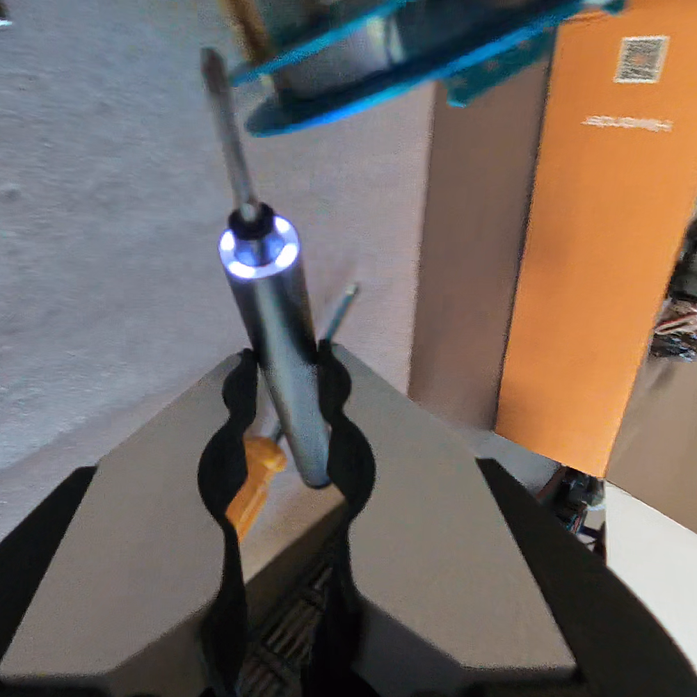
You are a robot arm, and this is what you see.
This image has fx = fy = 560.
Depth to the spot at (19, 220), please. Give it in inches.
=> roughly 4.9in
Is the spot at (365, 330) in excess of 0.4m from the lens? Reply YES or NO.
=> NO
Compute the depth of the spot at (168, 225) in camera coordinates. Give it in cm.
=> roughly 15.7cm
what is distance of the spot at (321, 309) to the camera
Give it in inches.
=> roughly 8.9in
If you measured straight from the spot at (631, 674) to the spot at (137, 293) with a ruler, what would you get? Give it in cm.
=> roughly 13.9cm
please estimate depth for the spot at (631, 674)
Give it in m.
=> roughly 0.064m
